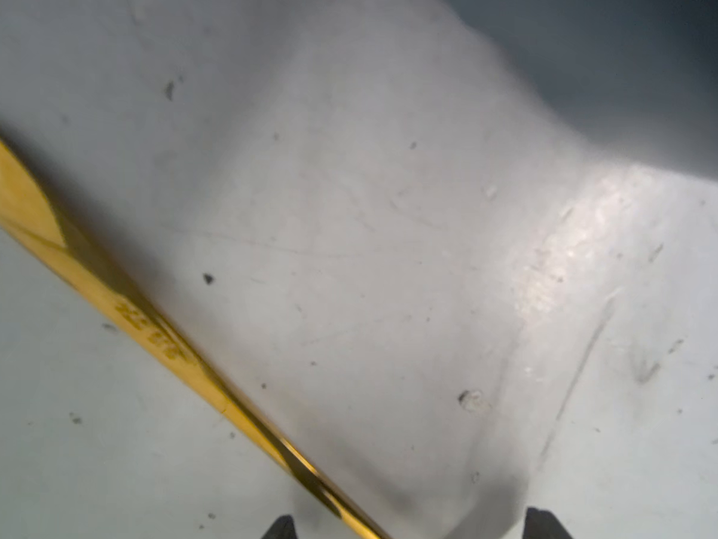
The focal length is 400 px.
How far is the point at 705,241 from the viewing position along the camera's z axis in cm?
7.2

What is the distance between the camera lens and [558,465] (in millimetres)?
88

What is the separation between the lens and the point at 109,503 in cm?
9.9

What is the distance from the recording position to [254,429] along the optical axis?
0.290ft

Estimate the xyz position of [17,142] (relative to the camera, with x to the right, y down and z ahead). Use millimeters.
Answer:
(-57, -20, 78)

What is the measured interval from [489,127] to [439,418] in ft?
0.188

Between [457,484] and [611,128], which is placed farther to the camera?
[457,484]

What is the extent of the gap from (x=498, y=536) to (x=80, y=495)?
0.101 meters

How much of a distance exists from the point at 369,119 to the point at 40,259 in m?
0.064

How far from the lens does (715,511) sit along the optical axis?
8.9cm

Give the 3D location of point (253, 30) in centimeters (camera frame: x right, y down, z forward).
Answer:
(-1.6, -3.6, 7.0)

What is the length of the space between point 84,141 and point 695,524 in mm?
157

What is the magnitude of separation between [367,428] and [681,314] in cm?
7.1

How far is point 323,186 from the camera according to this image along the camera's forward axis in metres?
0.075

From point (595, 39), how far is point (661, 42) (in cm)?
1.1

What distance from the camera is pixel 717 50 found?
6.2 cm

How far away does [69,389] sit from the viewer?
0.298ft

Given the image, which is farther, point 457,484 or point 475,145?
point 457,484

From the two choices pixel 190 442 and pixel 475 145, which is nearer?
pixel 475 145

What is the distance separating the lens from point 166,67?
7.2 centimetres

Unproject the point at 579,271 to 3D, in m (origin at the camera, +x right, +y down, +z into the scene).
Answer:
(0.044, 0.000, 0.076)
